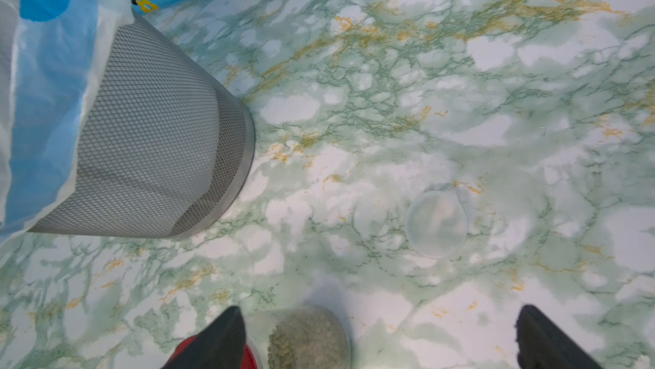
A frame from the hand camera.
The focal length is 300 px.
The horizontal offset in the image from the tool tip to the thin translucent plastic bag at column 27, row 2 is 16.5 cm left.
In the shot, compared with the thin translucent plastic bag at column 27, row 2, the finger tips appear lower.
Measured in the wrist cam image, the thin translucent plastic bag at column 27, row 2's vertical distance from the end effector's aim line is 8.3 cm up.
